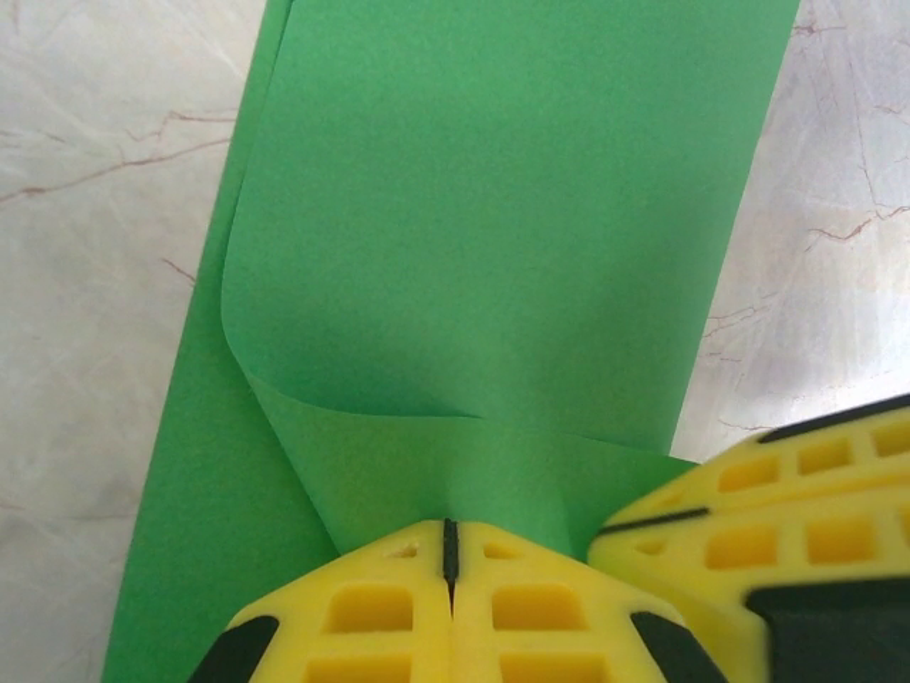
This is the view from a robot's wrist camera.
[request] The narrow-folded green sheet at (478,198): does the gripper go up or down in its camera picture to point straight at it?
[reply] Up
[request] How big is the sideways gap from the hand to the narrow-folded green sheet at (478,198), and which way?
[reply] 4 mm to the right
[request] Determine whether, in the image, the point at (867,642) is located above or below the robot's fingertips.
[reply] Below
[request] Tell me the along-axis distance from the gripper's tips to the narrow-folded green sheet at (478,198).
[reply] Around 19 mm
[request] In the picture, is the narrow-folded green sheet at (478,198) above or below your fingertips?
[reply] Above
